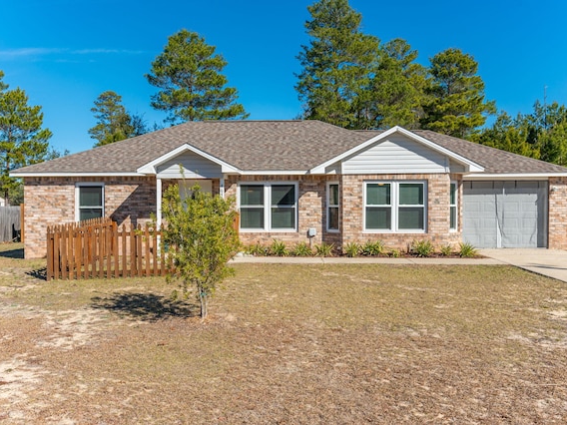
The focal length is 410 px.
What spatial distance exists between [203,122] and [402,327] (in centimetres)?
1724

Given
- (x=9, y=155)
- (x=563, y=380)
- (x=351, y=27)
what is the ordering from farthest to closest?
(x=351, y=27), (x=9, y=155), (x=563, y=380)

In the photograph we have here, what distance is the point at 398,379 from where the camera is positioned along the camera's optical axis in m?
4.41

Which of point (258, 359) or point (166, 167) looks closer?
point (258, 359)

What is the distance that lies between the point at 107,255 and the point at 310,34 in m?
29.9

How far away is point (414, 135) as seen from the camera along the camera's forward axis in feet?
45.4

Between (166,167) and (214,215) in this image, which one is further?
(166,167)

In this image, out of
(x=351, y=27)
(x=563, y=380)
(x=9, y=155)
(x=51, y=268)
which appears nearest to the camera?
(x=563, y=380)

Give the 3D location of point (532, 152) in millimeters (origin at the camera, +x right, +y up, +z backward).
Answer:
(16401, 3980, -27260)

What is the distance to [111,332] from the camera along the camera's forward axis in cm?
599

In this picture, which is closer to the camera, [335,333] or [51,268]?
[335,333]

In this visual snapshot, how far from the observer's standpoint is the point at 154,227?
368 inches

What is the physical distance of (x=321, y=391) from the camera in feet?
13.6

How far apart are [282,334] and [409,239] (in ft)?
31.2

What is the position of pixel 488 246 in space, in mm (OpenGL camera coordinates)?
(8251, -1384, -16646)

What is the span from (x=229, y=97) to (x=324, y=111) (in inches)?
314

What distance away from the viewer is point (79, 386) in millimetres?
4217

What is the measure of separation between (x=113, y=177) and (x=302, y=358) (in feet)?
40.2

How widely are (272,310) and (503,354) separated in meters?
3.58

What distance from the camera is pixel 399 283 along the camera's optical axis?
963 cm

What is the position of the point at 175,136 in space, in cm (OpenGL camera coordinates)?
(-501, 353, -1908)

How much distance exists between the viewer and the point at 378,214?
47.4 feet

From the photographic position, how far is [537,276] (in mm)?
10415
